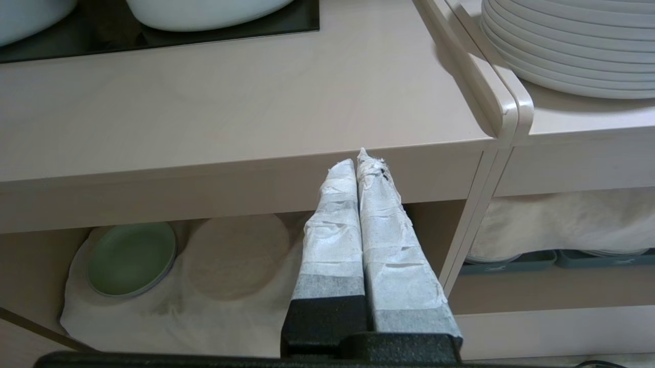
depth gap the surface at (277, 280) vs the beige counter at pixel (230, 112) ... 12 inches
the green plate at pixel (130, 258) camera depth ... 29 inches
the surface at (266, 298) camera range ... 25 inches
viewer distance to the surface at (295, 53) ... 16 inches
